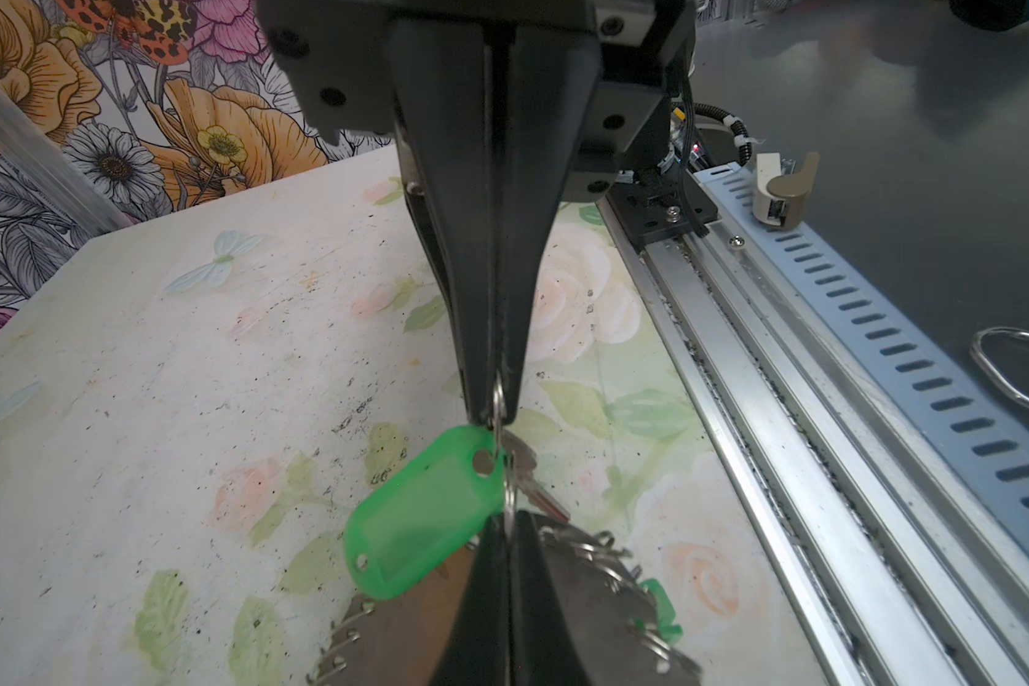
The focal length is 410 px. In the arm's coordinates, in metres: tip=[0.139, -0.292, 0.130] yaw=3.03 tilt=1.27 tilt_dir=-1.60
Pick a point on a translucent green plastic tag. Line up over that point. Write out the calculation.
Translucent green plastic tag: pixel (437, 499)
Spot straight below the gripper: (581, 643)
Error right in the picture ≈ -0.016 m
Error up in the picture ≈ 0.008 m
Picture right, in the arm's axes = (cos(yaw), sin(yaw)) = (cos(3.03), sin(3.03)) = (-0.994, 0.111)
Picture up, in the arm's axes = (-sin(yaw), cos(yaw)) = (-0.111, -0.994)
Move = error right × picture right + error up × picture up = -0.016 × (-0.994, 0.111) + 0.008 × (-0.111, -0.994) = (0.015, -0.010) m
Goal = tip + move = (0.139, -0.292) + (0.015, -0.010) = (0.154, -0.302) m
Distance to move = √(0.015² + (-0.010)²) = 0.018 m
Lined up before moving (within 0.02 m)? 0.018 < 0.02, so yes
